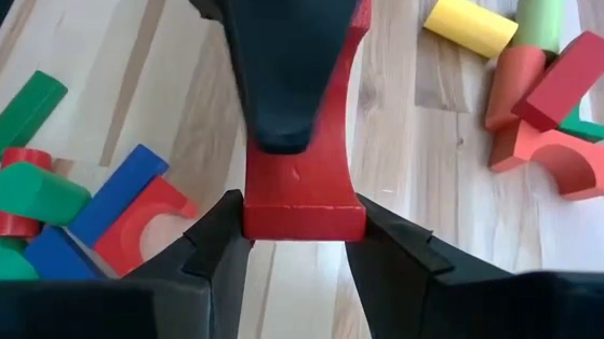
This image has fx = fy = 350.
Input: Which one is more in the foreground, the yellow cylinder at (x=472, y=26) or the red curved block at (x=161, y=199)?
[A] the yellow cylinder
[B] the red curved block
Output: B
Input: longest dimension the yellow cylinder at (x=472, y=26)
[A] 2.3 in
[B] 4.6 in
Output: A
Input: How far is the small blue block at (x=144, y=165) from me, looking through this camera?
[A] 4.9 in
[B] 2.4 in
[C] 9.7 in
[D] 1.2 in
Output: C
